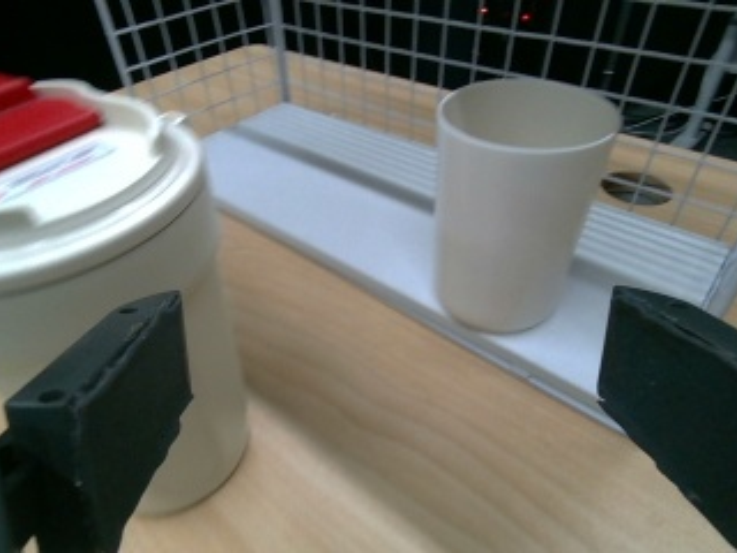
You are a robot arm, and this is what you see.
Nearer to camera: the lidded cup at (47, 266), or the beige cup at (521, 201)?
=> Of the lidded cup at (47, 266) and the beige cup at (521, 201), the shallower in depth is the lidded cup.
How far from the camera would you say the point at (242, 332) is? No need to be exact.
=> From where the picture was taken, the point at (242, 332) is about 11 in away.
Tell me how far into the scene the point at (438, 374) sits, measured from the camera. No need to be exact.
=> The point at (438, 374) has a depth from the camera of 10 in.
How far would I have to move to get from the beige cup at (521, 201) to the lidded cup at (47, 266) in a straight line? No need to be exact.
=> The direct distance between the beige cup at (521, 201) and the lidded cup at (47, 266) works out to 6 in.
